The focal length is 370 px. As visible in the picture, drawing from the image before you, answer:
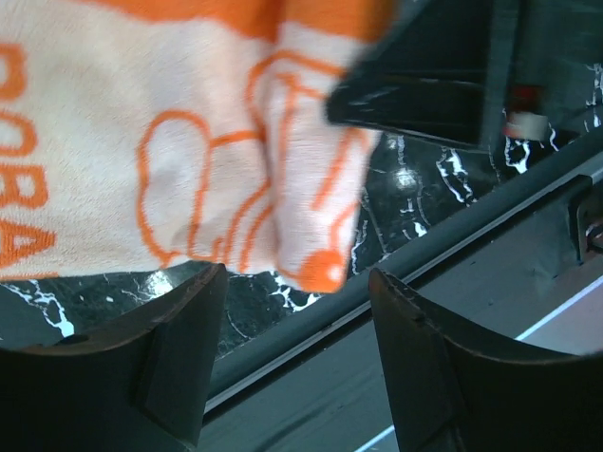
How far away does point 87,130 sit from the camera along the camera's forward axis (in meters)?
0.168

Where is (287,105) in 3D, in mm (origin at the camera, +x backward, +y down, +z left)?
(-176, -57, 7)

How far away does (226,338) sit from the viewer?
26.1 cm

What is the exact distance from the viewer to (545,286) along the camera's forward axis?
35.5 cm

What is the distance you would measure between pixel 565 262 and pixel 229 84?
13.97 inches

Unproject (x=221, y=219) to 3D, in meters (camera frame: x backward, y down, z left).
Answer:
(-0.201, -0.003, 0.043)

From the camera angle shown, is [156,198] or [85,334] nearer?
[85,334]

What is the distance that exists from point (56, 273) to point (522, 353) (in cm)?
20.3

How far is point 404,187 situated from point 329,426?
0.213 m

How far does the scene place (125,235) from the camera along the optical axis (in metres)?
0.188

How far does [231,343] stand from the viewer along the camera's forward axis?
0.865 ft

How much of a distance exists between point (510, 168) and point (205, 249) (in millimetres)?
252

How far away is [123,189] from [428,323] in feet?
0.510

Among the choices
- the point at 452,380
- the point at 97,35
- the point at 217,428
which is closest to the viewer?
the point at 452,380

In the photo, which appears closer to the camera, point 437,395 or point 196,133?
point 437,395

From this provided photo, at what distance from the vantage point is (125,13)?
0.528 feet

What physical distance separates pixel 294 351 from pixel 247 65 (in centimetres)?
20.7

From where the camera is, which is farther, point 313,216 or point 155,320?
point 313,216

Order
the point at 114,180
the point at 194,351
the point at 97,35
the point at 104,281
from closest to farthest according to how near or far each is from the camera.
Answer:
1. the point at 194,351
2. the point at 97,35
3. the point at 114,180
4. the point at 104,281

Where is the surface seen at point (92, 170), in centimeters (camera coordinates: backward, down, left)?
(-17.3, -2.6, 9.8)

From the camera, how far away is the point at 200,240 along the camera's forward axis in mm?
202

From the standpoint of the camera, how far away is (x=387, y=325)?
12.4 centimetres

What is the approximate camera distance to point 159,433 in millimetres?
82
